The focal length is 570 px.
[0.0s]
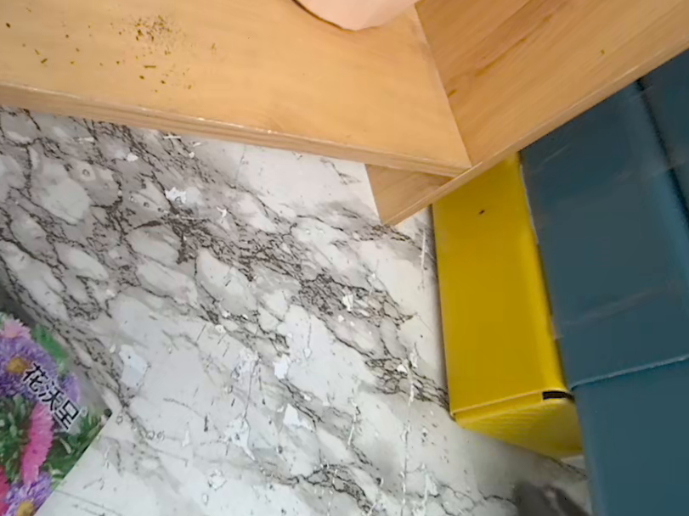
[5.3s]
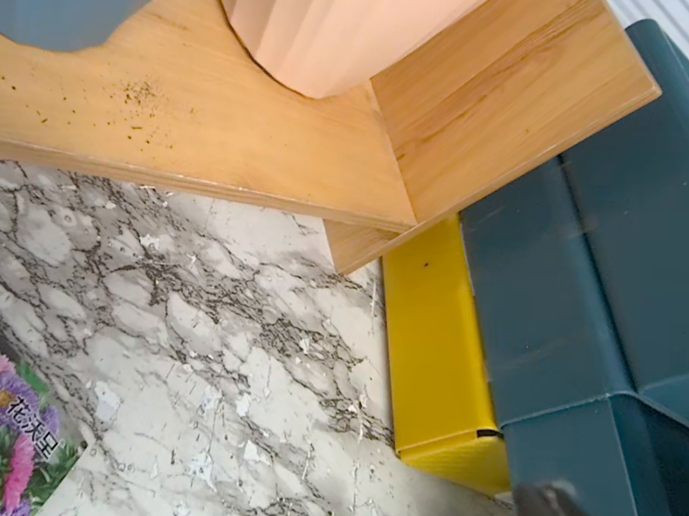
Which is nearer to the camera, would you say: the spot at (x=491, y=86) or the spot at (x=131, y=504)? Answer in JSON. {"answer": "spot at (x=131, y=504)"}
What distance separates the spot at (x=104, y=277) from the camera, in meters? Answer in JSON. {"answer_m": 0.285}
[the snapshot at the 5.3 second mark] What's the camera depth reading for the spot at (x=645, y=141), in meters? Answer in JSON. {"answer_m": 0.342}
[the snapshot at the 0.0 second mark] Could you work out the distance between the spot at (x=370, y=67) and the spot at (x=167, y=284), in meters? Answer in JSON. {"answer_m": 0.156}
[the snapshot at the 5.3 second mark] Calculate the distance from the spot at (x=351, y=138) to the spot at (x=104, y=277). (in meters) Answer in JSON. {"answer_m": 0.172}
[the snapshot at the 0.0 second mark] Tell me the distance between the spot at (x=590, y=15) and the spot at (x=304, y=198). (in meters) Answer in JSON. {"answer_m": 0.174}
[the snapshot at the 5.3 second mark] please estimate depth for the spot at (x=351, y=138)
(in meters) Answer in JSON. {"answer_m": 0.366}
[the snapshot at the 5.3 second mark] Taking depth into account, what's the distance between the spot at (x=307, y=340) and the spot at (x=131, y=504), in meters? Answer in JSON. {"answer_m": 0.150}
